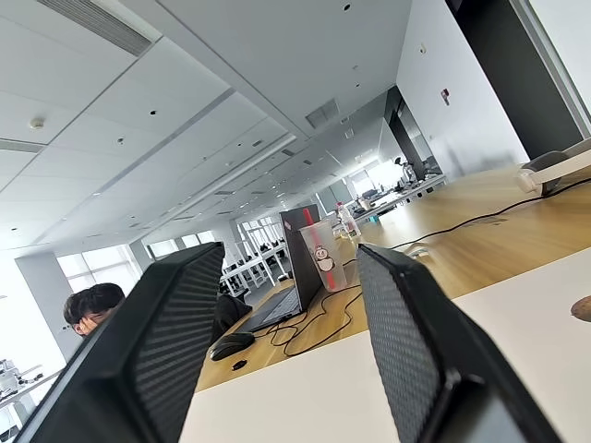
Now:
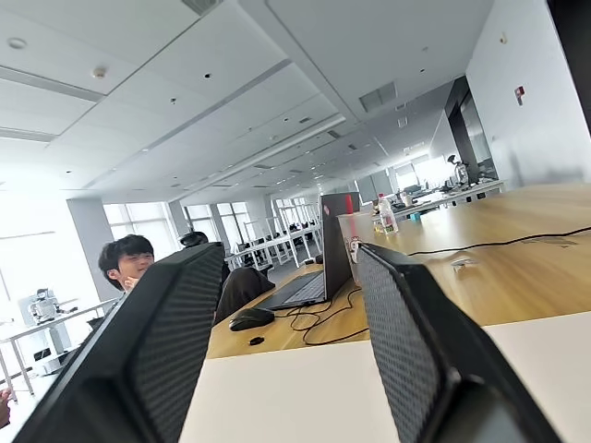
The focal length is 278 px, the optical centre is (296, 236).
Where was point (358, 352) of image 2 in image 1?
[335, 351]
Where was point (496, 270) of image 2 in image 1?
[444, 255]
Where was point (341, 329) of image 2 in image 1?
[317, 334]
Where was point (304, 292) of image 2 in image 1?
[280, 308]
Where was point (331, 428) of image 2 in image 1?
[318, 424]
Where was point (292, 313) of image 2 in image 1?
[271, 330]
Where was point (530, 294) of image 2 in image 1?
[471, 270]
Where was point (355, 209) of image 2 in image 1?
[314, 220]
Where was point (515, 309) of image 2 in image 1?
[461, 285]
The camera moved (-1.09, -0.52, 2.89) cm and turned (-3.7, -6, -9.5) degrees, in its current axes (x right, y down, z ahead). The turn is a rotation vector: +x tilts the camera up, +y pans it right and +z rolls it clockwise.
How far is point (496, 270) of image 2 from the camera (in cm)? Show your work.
Same point in image 1: (444, 255)
Lens distortion: small
Corrected for the turn = (444, 255) rotated by (3.7, 6, 9.5) degrees = (479, 266)
Parallax in x = 479 − 496 = -17 px
Pixels from centre = 479 − 296 = 183 px
Depth = (focal length × move right − pixels from centre × move ahead) ÷ parallax = (278 × (-1.09) − 183 × 2.89) ÷ (-17) = (-303.02 − 528.87) ÷ (-17) = -831.89 ÷ (-17) = 48.9 cm
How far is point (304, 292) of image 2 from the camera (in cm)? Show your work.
Same point in image 1: (280, 308)
Lens distortion: small
Corrected for the turn = (280, 308) rotated by (3.7, 6, 9.5) degrees = (299, 288)
Parallax in x = 299 − 304 = -5 px, too small to triangulate
Estimated depth ≈ 75.3 cm
